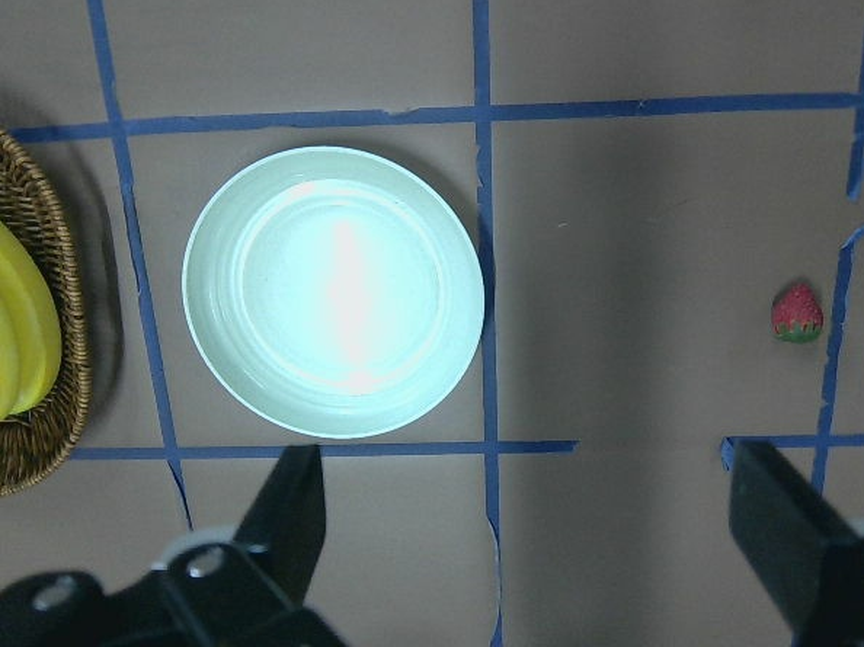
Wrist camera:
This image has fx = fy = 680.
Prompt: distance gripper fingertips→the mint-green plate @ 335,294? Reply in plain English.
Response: The mint-green plate @ 335,294 lies roughly 32.6 cm from the fingertips.

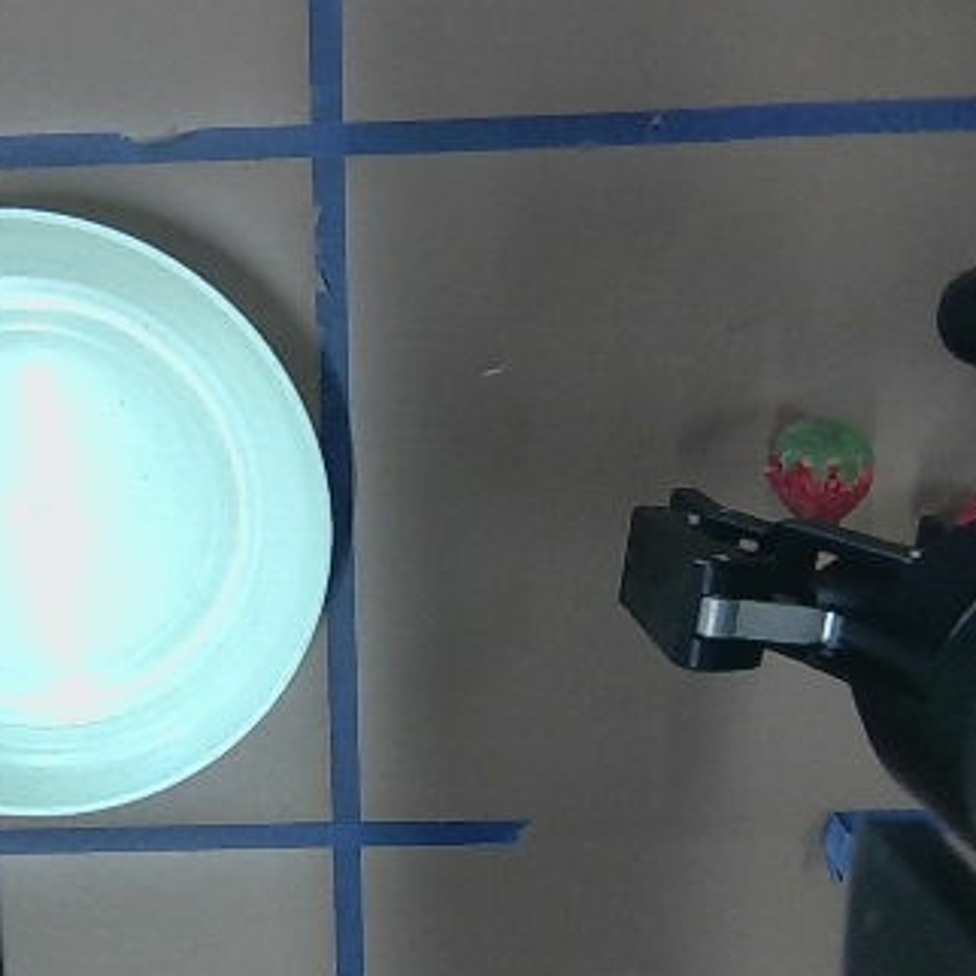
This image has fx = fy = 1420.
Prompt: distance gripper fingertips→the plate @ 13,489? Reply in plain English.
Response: The plate @ 13,489 lies roughly 32.7 cm from the fingertips.

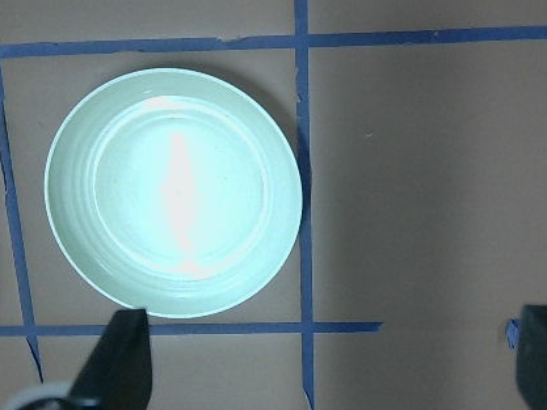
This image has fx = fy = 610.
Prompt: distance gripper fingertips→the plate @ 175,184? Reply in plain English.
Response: The plate @ 175,184 lies roughly 34.5 cm from the fingertips.

